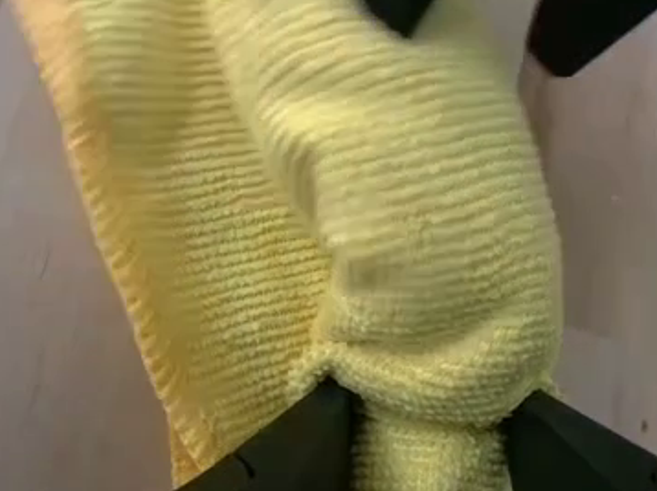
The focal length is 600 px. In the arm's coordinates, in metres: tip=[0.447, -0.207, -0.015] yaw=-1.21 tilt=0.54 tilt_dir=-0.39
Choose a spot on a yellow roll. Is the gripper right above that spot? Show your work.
Yellow roll: pixel (423, 455)
Where the gripper would land: (435, 412)
Offset right in the picture ≈ -0.008 m
Offset up in the picture ≈ -0.005 m
Picture right, in the arm's axes = (cos(yaw), sin(yaw)) = (cos(-1.21), sin(-1.21)) = (0.353, -0.936)
Picture up, in the arm's axes = (-sin(yaw), cos(yaw)) = (0.936, 0.353)
Move = offset right × picture right + offset up × picture up = -0.008 × (0.353, -0.936) + (-0.005) × (0.936, 0.353) = (-0.008, 0.006) m
Target = tip + move = (0.447, -0.207) + (-0.008, 0.006) = (0.439, -0.201) m
Length of the move = √((-0.008)² + 0.006²) = 0.010 m
Lined up (within 0.02 m)? 0.010 < 0.02, so yes
